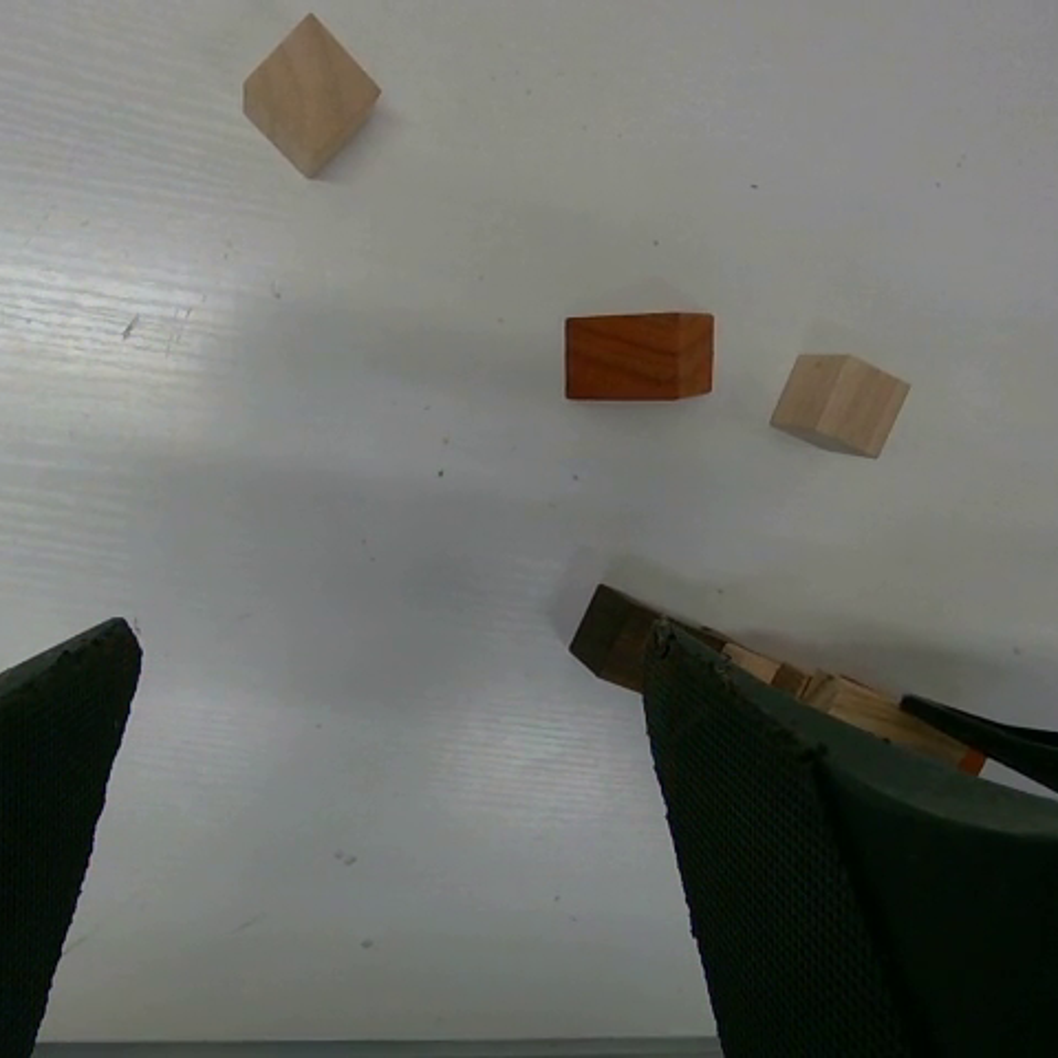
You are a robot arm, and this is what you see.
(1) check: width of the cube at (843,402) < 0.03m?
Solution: no
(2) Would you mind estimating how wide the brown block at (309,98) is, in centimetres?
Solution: 3.5cm
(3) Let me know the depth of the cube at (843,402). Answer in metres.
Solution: 0.309m
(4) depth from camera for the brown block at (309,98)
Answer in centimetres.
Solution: 25.5cm
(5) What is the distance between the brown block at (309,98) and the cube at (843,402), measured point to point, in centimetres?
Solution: 20.9cm
